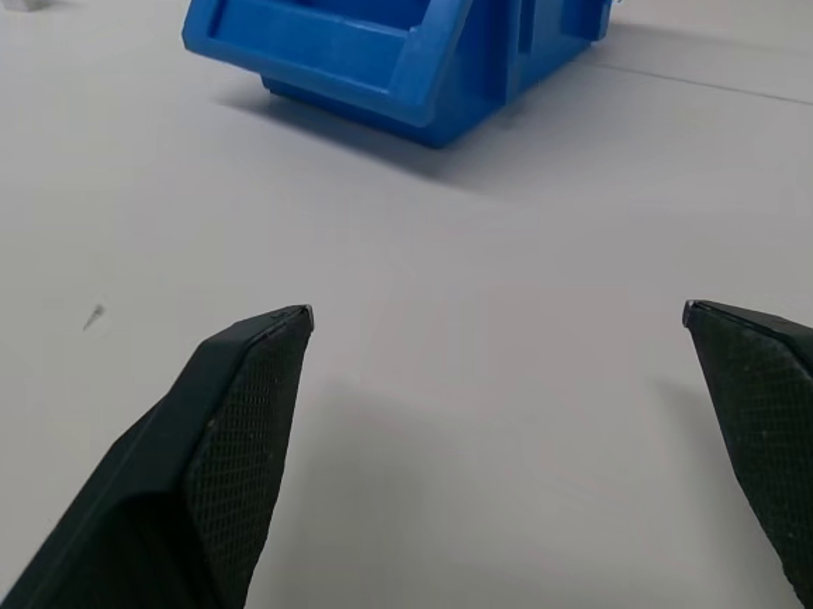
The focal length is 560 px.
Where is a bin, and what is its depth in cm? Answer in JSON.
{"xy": [411, 35], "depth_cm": 17.2}
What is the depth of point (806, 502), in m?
0.07
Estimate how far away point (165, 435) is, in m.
0.06
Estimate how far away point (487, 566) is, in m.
0.10
